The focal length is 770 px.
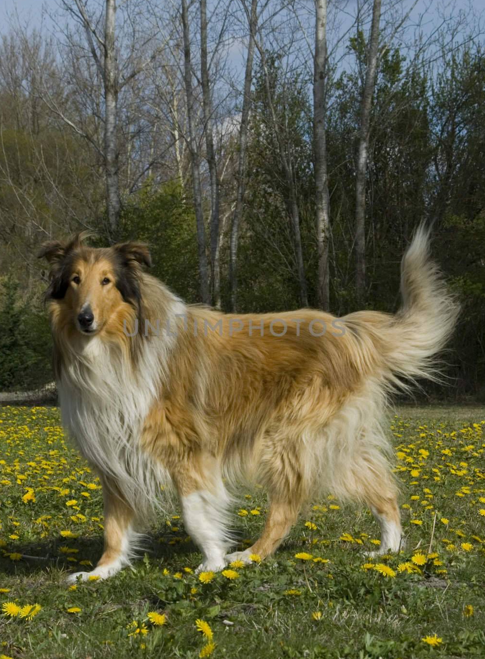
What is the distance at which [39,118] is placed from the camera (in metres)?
36.2

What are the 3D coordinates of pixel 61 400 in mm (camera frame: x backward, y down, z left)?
(-5046, 467, 1199)

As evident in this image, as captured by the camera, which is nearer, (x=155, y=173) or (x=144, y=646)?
(x=144, y=646)

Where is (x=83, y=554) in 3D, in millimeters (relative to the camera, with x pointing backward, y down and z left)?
(-5268, 1550, 1097)

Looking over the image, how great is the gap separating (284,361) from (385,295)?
16.0m

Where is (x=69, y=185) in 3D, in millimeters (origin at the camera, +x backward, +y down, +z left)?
(-29570, -5566, 6717)

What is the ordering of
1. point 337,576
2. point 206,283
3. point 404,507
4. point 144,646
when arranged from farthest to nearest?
point 206,283
point 404,507
point 337,576
point 144,646

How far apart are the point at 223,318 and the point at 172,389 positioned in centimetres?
72

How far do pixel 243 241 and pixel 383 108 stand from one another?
572 cm

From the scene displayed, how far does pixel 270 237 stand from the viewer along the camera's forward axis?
2142 cm

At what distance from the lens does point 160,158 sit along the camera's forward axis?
100 feet

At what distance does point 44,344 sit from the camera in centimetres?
2198

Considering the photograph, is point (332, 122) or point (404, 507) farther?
point (332, 122)

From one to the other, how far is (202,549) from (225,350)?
4.25 ft

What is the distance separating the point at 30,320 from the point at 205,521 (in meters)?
19.7

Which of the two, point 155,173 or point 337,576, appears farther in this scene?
point 155,173

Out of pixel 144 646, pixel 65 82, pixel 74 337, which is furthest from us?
pixel 65 82

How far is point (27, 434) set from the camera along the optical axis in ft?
38.7

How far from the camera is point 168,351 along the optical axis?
500cm

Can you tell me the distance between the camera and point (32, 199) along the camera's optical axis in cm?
2999

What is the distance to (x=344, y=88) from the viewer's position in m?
21.9

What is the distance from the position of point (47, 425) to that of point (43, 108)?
24928 millimetres

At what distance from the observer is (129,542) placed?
16.4 ft
